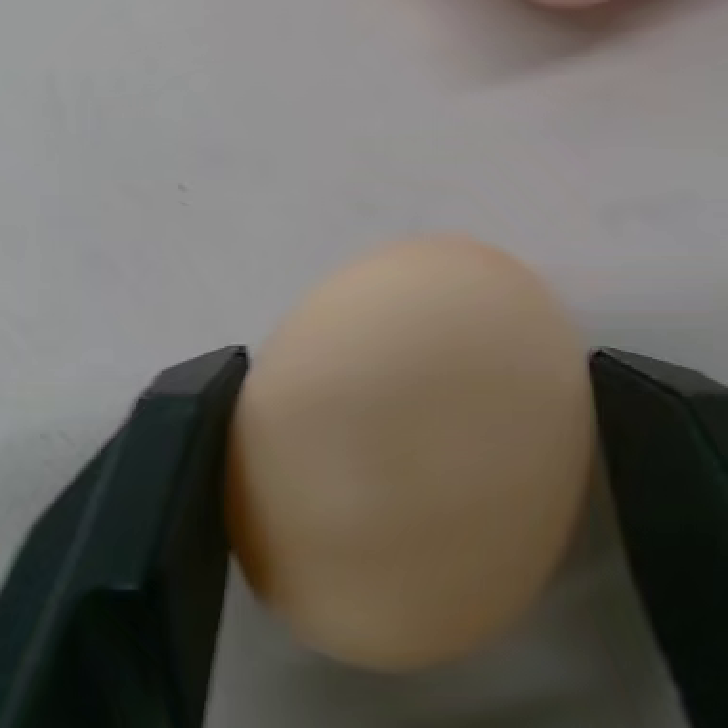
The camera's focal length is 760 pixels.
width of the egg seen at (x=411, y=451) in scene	4 centimetres
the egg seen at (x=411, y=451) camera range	8 centimetres
